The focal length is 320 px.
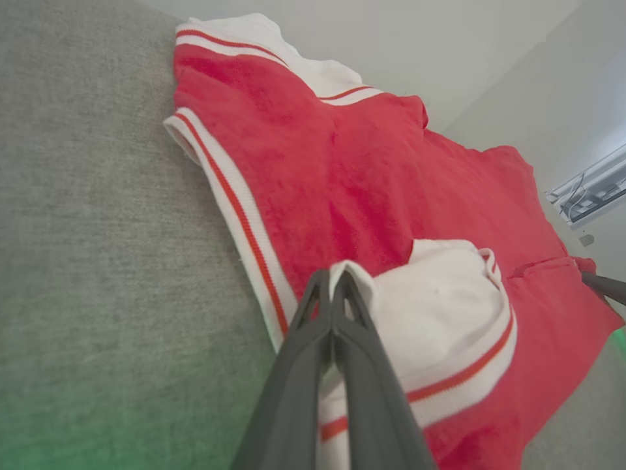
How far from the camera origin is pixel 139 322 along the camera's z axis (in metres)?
0.091

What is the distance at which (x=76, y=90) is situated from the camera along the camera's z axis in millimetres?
124

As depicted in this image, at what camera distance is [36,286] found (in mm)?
84

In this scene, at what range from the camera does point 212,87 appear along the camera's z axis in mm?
165

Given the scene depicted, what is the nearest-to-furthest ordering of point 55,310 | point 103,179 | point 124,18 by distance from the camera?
point 55,310, point 103,179, point 124,18

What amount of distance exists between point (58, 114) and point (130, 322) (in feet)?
0.268

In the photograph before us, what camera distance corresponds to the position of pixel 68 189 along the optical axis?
0.333ft

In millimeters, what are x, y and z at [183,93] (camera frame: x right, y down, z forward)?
(-59, -65, 147)

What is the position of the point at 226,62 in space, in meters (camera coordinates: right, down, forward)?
(-0.047, -0.095, 0.174)

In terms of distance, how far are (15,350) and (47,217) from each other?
0.123ft

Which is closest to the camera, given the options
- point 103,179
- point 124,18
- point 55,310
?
point 55,310

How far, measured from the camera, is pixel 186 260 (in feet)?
0.348

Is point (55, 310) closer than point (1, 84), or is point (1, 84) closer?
point (55, 310)

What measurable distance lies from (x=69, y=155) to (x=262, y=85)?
0.101m

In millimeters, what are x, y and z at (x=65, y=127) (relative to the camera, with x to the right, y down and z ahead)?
(-86, -37, 113)

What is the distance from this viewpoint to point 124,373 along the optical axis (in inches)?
3.27

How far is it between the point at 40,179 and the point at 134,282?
0.044 meters

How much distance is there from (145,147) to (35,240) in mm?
50

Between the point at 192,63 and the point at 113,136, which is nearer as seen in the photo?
the point at 113,136

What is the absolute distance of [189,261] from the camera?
107mm

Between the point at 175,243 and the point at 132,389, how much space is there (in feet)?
0.144

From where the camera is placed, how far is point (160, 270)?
10.1cm
